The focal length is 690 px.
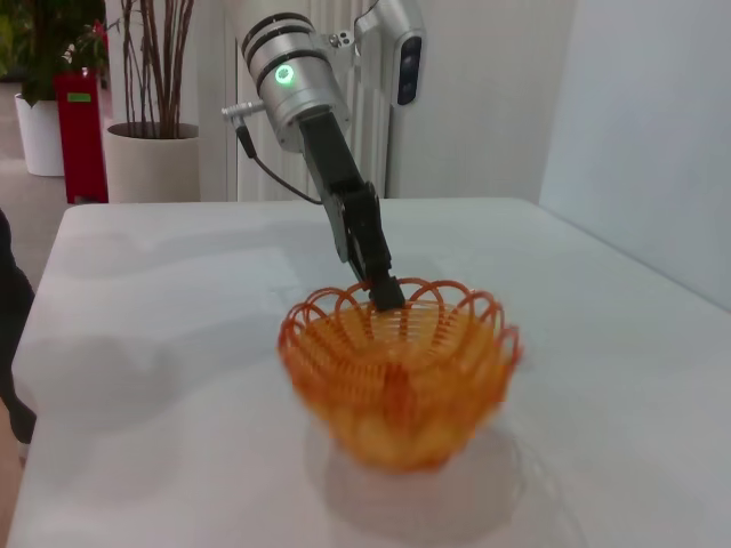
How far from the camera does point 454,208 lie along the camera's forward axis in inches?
35.87

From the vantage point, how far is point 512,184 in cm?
103.2

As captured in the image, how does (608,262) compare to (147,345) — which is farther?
(608,262)

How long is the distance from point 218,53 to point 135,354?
122.8cm

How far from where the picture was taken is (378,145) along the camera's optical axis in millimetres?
1589

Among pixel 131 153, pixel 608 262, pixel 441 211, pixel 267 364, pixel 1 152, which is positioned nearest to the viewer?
pixel 267 364

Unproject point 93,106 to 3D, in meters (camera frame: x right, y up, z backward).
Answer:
(-1.157, 0.700, -2.891)

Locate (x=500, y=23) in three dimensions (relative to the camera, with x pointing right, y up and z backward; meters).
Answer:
(0.194, 0.382, -1.053)

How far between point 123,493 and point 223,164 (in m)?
1.40

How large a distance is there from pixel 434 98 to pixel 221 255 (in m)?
0.75

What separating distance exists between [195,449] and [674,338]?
15.74 inches

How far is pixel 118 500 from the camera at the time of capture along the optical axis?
14.31 inches

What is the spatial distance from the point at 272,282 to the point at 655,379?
33.5cm

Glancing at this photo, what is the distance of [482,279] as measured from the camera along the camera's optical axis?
68.2 centimetres

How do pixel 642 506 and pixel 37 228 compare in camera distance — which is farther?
pixel 37 228

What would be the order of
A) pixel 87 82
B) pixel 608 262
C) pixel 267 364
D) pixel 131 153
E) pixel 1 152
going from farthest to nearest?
1. pixel 1 152
2. pixel 87 82
3. pixel 131 153
4. pixel 608 262
5. pixel 267 364

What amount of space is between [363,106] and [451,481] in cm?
125.7

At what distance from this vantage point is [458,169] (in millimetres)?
1221

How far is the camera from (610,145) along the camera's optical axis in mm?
798

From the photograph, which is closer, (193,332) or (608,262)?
(193,332)

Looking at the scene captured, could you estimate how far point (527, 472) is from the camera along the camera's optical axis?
404 mm

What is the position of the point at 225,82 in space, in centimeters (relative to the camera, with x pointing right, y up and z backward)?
(-33.8, 44.4, -159.9)

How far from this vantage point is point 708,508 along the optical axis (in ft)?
1.26
